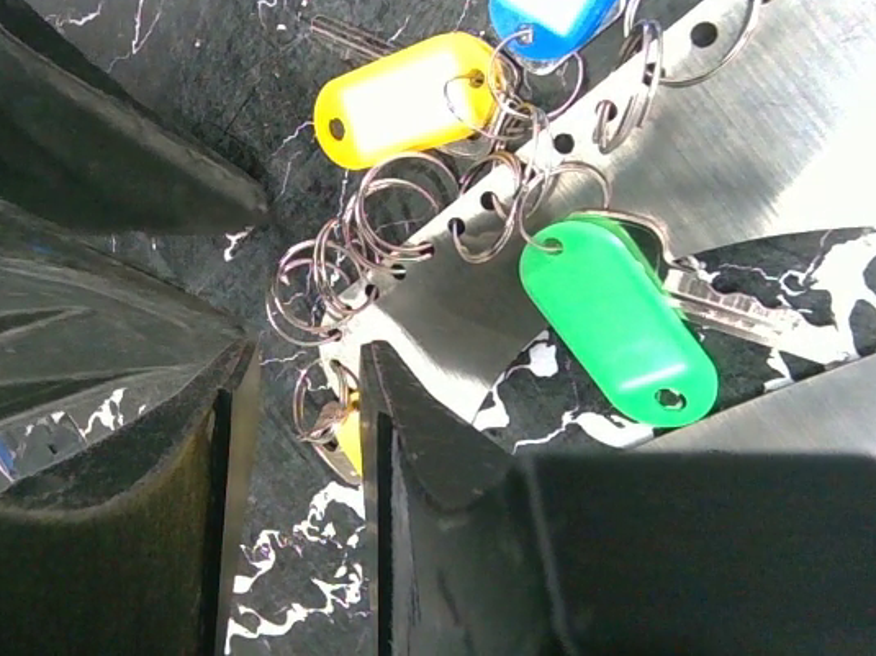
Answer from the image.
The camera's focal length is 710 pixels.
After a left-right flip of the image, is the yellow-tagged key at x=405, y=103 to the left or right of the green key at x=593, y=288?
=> Right.
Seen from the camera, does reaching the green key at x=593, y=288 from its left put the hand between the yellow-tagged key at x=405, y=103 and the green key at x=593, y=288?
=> Yes.
